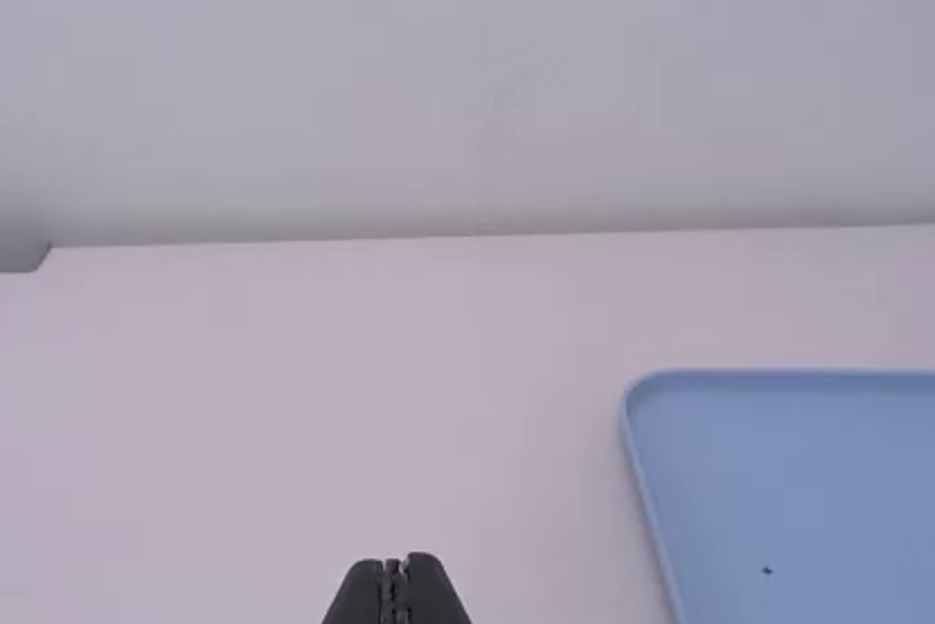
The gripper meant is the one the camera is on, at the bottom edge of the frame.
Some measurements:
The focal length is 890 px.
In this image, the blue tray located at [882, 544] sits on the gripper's right.
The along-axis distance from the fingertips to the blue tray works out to 20.0 centimetres.
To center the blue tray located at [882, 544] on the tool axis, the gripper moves 19.4 centimetres to the right and 17.4 centimetres down.
